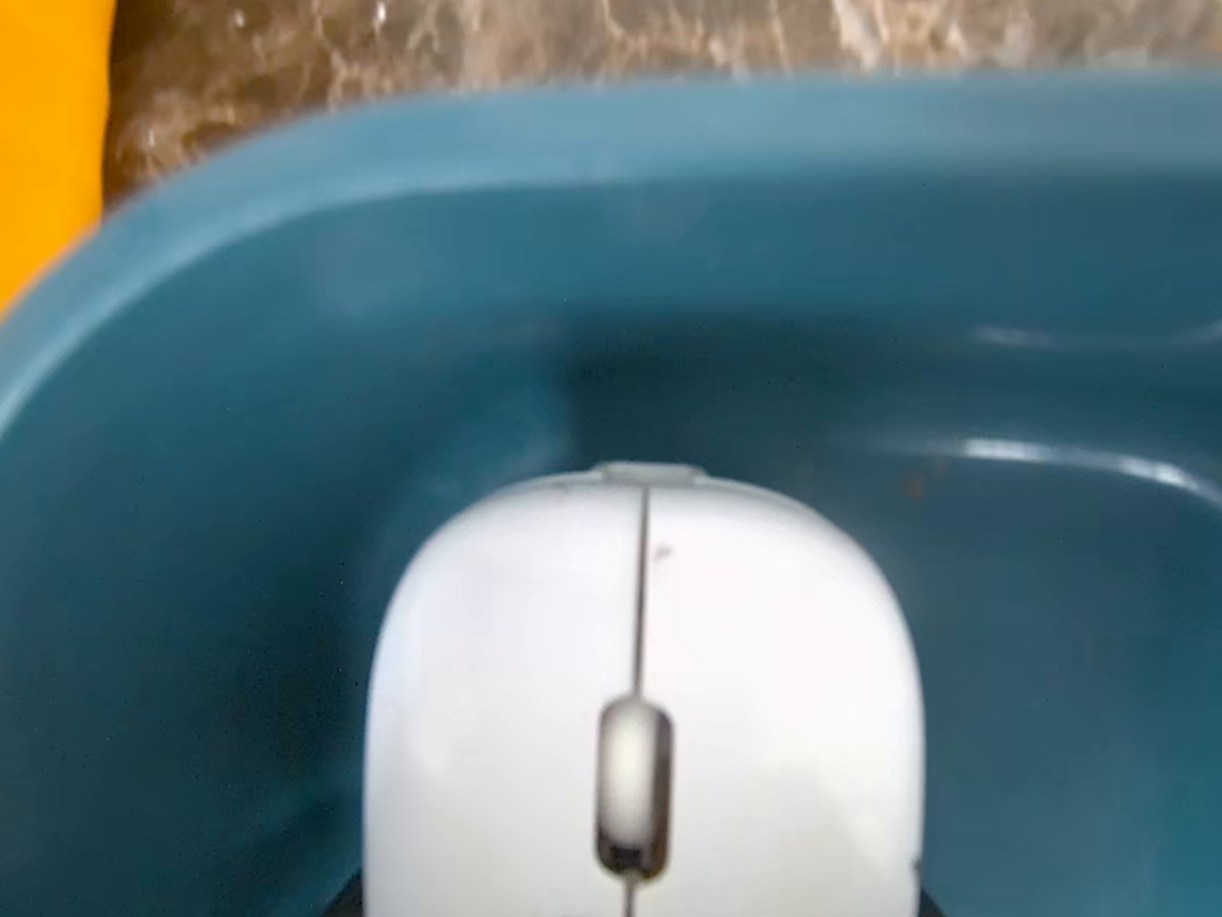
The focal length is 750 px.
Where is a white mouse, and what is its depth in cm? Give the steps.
Position in the image: (648, 766)
Edge pixels: (365, 809), (922, 809)
Apparent size = 922 - 365 = 557 px
Physical size: about 5.2 cm
Depth = focal length * physical size / apparent size = 750 * 5.2 / 557 = 7.0 cm
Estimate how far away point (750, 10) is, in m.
0.109
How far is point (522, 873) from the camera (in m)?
0.068
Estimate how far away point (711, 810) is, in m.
0.067
